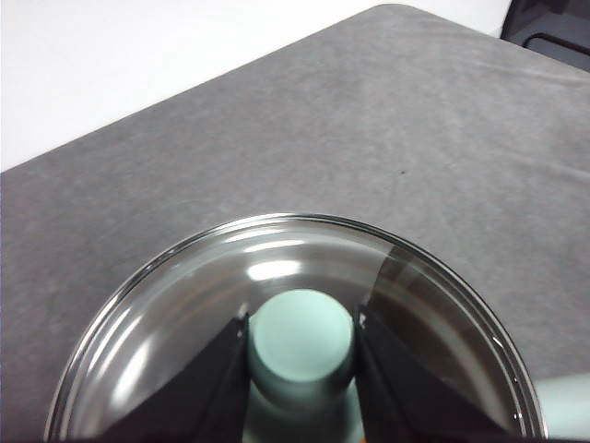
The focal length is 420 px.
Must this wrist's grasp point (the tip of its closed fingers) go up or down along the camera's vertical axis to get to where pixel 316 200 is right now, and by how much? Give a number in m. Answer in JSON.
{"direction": "up", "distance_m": 0.051}

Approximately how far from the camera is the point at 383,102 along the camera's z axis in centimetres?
53.1

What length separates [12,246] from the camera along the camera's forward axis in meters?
0.362

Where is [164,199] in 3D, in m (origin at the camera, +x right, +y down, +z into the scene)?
(-0.133, -0.021, 0.405)

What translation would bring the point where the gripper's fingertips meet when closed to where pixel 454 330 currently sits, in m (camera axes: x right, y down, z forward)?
(0.060, 0.014, 0.043)

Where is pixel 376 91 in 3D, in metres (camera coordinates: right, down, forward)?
(0.097, -0.169, 0.547)

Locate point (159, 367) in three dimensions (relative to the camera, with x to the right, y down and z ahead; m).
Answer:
(-0.055, 0.057, 0.164)

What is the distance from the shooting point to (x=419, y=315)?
174 millimetres

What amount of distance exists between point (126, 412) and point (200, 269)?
6.0 cm

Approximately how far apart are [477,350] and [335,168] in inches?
12.08

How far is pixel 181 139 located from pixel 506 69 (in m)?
0.460

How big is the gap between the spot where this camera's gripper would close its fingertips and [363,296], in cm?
6.7

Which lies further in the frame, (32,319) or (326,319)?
(32,319)

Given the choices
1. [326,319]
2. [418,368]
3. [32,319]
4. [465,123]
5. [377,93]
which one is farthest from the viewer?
[377,93]

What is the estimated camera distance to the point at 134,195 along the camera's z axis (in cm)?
40.7

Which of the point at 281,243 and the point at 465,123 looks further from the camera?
the point at 465,123

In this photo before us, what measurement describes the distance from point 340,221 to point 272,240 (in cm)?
3.3

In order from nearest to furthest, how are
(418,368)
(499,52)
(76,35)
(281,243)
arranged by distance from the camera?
(418,368) < (281,243) < (76,35) < (499,52)

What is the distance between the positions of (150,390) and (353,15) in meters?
0.686

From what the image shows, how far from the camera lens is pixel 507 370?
0.502ft

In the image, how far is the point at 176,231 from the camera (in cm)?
38.1

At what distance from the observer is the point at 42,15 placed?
14.89 inches

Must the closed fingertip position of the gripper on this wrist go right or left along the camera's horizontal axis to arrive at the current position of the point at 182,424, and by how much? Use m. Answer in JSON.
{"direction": "left", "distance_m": 0.021}

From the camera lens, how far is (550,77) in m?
0.586

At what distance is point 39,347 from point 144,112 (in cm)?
29.3

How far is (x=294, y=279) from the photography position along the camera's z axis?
0.629 ft

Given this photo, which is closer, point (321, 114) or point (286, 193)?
point (286, 193)
